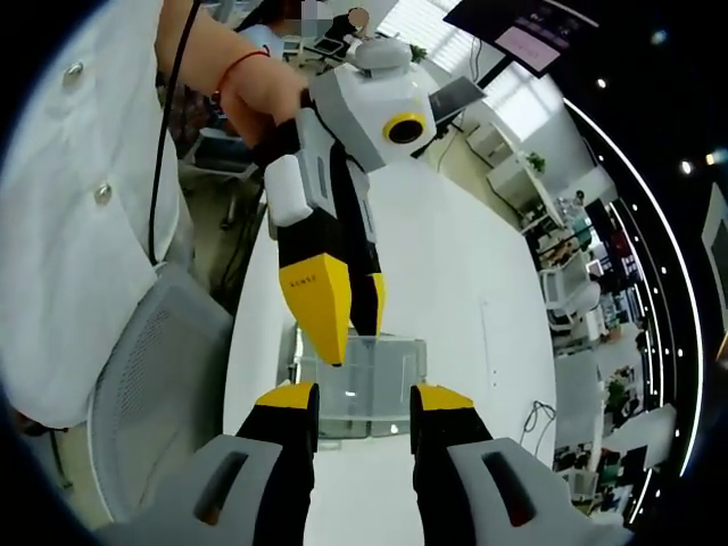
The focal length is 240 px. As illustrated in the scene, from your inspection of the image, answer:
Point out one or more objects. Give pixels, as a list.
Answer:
- grey office chair (148, 386)
- box (358, 382)

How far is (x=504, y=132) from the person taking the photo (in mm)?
3735

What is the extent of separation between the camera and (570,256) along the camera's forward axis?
2.803 m

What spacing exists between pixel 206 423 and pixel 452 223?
754 mm

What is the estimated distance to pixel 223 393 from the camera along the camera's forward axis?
26.2cm

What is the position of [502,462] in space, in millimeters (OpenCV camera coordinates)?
(38, 51, 44)

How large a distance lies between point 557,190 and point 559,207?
1.984 metres

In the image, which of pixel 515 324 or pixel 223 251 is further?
pixel 223 251

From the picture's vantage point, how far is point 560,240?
2.928 meters

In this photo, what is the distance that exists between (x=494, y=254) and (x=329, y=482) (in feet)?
2.703

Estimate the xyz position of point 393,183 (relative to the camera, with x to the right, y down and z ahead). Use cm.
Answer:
(7.6, -25.6, 61.1)

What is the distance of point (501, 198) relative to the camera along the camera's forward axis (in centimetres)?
344.7

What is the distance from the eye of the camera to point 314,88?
0.355 ft

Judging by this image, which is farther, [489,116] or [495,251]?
[489,116]

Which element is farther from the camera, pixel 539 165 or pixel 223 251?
pixel 539 165

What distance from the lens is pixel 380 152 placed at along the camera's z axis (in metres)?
0.148

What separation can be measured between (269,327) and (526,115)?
5.737 meters

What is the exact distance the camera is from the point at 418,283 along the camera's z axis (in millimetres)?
504
